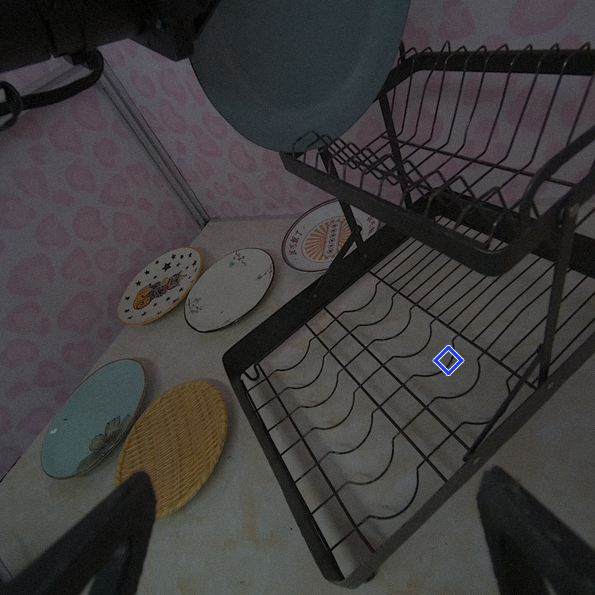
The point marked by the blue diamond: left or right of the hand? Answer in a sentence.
In the photo, the point marked by the blue diamond is found to the right of the gripper.
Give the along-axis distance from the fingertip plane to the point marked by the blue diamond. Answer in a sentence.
Moving straight along its axis, the tool tip reaches the level of the point marked by the blue diamond after 0.252 m.
